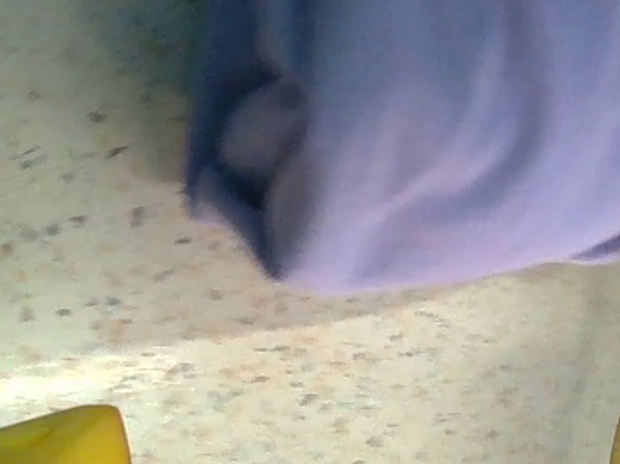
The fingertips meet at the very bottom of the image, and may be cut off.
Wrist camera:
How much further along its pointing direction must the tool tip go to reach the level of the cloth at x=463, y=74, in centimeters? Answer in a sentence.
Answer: The gripper's remaining advance to be level with the cloth at x=463, y=74 is 5.1 cm.
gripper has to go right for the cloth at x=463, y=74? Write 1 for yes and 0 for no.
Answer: 1
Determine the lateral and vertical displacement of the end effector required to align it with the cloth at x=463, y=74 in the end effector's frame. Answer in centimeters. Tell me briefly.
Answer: Move 1.7 cm to the right and 3.8 cm up.
